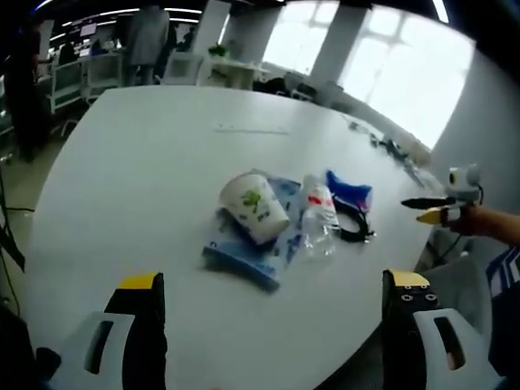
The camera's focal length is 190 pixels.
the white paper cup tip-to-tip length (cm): 9.2
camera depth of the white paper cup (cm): 23.9
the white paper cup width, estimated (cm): 5.8
